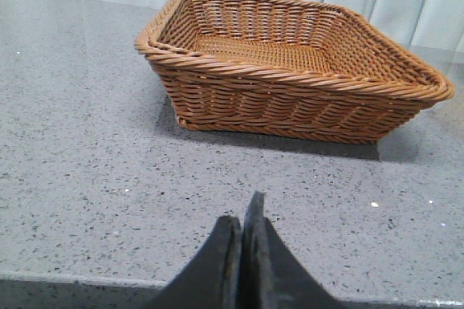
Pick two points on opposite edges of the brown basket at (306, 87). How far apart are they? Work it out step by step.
Real size: about 23.0 cm
Edge pixels: (143, 54), (448, 80)
Apparent size = sqrt((448 - 143)^2 + (80 - 54)^2) = 306 px
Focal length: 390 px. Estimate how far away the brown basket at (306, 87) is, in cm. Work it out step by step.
Depth = focal length * real size / apparent size = 390 * 23.0 / 306 = 29.3 cm
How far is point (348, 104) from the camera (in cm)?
28.8
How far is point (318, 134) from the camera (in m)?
0.325
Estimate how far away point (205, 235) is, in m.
0.213
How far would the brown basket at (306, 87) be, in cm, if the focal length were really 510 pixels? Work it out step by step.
Depth = focal length * real size / apparent size = 510 * 23.0 / 306 = 38.3 cm
